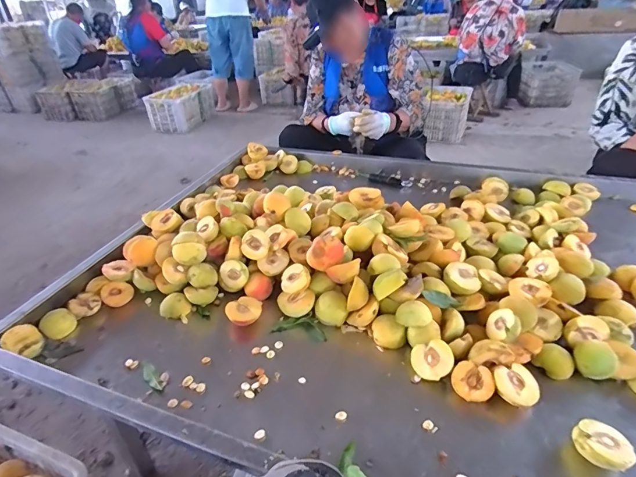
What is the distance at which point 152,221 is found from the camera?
2.900ft

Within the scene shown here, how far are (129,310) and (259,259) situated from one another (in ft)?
0.93

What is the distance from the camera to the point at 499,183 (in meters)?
1.15

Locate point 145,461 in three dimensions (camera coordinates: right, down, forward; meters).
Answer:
(-0.400, 0.515, 0.868)

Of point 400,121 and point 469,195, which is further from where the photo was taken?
point 400,121

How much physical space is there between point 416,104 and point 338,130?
0.966ft

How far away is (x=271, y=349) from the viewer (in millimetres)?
675

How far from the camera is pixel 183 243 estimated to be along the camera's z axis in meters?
0.74

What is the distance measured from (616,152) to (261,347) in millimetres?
1288

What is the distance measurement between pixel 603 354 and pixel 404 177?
0.76 meters

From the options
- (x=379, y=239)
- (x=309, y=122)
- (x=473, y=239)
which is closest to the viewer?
(x=379, y=239)

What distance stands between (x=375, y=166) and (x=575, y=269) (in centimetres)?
66.8

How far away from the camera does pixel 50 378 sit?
55.6cm

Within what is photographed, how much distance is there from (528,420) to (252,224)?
601 millimetres

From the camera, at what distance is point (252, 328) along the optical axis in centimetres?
72.4

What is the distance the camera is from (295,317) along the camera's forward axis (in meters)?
0.73

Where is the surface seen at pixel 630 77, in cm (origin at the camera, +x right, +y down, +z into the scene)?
(94.2, -48.8, 123.8)

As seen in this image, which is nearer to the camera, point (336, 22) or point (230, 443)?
point (230, 443)

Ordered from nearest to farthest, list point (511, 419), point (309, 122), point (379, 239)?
1. point (511, 419)
2. point (379, 239)
3. point (309, 122)

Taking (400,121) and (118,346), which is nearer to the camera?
(118,346)

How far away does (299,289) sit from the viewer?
2.415ft

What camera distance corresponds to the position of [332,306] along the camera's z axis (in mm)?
711

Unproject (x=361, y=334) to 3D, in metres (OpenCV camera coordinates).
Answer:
(0.076, 0.175, 0.712)
